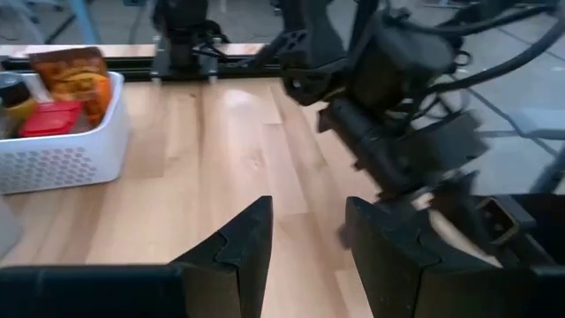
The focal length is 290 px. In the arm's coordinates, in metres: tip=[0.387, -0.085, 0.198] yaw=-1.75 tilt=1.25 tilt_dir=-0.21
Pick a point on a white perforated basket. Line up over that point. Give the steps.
White perforated basket: pixel (65, 160)
Where the gripper would land: below the image
Gap right in the image ≈ -0.250 m
Gap up in the image ≈ 0.178 m
Image right, in the arm's axes = (cos(yaw), sin(yaw)) = (cos(-1.75), sin(-1.75)) = (-0.178, -0.984)
Image up, in the arm's axes = (-sin(yaw), cos(yaw)) = (0.984, -0.178)
Move = gap right * image right + gap up * image up = -0.250 * (-0.178, -0.984) + 0.178 * (0.984, -0.178) = (0.220, 0.214) m
Goal = tip + move = (0.387, -0.085) + (0.220, 0.214) = (0.607, 0.129) m
Distance to move = sqrt(0.220^2 + 0.214^2) = 0.307 m
Lined up before moving (within 0.02 m)? 0.307 >= 0.02, so no
